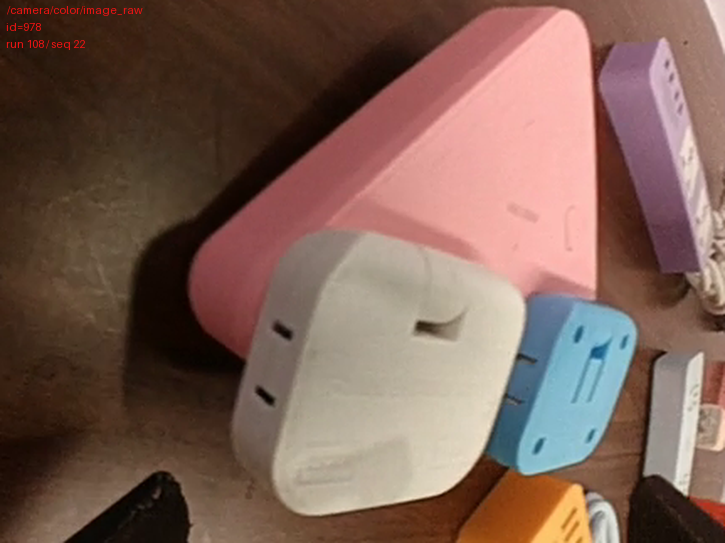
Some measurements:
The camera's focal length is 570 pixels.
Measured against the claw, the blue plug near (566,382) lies right.
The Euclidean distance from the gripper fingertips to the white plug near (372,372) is 2.7 centimetres.
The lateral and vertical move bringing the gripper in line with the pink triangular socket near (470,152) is 1.5 centimetres to the right and 4.6 centimetres up.
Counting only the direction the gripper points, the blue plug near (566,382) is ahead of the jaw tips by 6.3 centimetres.
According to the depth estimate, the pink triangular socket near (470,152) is 13.5 centimetres from the camera.
